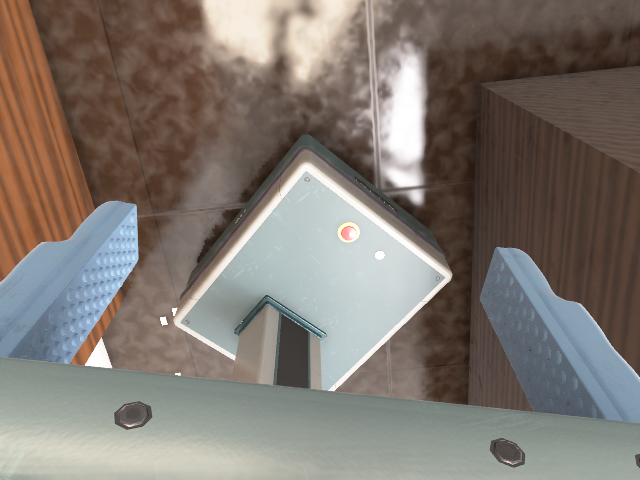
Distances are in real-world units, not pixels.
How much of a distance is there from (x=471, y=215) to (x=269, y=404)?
1.386m

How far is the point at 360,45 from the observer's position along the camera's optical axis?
1198 millimetres

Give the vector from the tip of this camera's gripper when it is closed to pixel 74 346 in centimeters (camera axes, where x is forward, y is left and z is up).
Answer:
(-4.2, 5.7, -2.1)

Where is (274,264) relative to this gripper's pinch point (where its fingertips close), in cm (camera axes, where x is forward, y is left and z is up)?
(98.5, 10.0, -5.0)

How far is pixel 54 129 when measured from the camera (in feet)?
3.925

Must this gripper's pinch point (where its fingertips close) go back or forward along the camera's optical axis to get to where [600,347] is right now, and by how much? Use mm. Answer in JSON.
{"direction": "back", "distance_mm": 46}

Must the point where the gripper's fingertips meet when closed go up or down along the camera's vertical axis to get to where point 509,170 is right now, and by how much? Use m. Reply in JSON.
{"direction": "up", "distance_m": 0.150}

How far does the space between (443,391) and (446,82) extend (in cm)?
96.7

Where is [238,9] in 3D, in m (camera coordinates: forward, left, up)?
(1.159, 0.183, 0.517)

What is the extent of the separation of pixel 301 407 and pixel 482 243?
133.4cm

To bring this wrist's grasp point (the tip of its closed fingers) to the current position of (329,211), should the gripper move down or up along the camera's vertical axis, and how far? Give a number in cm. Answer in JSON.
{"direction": "up", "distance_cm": 6.5}

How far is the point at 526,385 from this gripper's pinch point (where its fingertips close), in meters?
0.071

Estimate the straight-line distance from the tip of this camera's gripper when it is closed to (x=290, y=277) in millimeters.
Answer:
1006

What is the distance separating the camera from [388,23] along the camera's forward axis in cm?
117.8

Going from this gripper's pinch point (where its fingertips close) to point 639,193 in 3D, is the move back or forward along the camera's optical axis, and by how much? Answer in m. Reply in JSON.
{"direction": "forward", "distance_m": 0.477}

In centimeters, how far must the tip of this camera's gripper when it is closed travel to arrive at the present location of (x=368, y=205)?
95.9

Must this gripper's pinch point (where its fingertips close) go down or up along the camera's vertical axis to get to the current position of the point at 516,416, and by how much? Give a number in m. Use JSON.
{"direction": "down", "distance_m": 0.022}

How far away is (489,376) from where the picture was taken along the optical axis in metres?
1.399

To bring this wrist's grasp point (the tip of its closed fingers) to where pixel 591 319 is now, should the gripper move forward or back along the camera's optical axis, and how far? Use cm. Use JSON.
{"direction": "back", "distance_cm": 3.5}

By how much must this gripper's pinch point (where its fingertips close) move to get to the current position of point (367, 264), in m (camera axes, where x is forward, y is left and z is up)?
(0.991, -0.108, -0.051)
